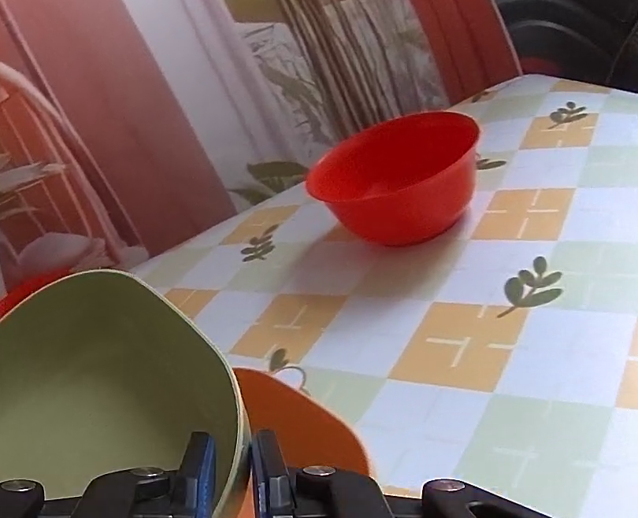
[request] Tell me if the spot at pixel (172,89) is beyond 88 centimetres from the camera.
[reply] No.
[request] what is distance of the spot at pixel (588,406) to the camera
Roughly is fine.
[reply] 23 centimetres.
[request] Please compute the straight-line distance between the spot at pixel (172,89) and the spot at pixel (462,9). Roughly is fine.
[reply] 35 centimetres.
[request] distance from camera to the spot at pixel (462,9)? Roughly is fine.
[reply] 65 centimetres.
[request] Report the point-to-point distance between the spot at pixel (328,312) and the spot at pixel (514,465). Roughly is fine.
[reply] 16 centimetres.
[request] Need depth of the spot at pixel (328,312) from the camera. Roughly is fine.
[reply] 35 centimetres.
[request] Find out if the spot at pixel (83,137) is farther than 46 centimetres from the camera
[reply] Yes.
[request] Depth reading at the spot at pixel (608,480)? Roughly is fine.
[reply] 19 centimetres.
